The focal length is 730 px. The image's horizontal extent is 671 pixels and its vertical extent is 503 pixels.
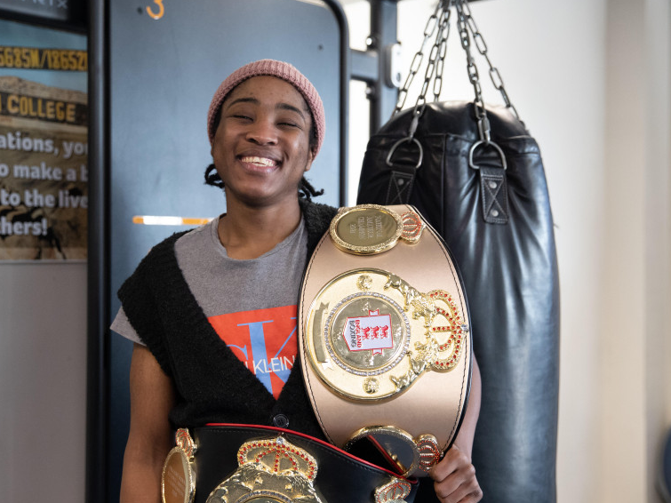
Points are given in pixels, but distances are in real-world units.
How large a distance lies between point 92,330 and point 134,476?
0.40 m

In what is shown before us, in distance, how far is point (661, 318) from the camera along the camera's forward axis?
3.63m

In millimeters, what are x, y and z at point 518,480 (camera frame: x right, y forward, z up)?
(302, 1215, -378)

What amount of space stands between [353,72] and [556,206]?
1.72m

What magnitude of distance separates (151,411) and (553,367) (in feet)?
2.25

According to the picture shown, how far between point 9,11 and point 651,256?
3091 millimetres

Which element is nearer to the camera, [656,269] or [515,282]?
[515,282]

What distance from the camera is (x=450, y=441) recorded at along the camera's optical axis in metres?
0.98

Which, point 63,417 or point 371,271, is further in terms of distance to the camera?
point 63,417

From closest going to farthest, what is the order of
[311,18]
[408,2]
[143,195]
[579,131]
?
1. [143,195]
2. [311,18]
3. [408,2]
4. [579,131]

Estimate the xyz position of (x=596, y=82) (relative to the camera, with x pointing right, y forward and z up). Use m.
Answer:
(1.25, 3.55, 0.81)

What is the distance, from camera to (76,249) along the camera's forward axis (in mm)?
1722

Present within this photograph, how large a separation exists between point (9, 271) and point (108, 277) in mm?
359

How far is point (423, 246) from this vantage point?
1.04 metres

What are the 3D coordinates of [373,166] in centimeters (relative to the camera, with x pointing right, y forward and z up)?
(7, 132, 15)

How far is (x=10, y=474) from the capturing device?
1.64m

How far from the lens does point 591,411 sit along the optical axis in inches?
140

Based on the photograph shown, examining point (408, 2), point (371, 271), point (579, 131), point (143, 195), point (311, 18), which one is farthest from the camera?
point (579, 131)

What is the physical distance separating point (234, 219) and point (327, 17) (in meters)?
0.87

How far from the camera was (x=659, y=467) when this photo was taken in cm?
351

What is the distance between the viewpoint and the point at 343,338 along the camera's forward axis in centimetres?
98

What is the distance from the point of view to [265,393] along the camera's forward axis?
99cm

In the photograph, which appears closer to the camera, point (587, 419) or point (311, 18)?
point (311, 18)
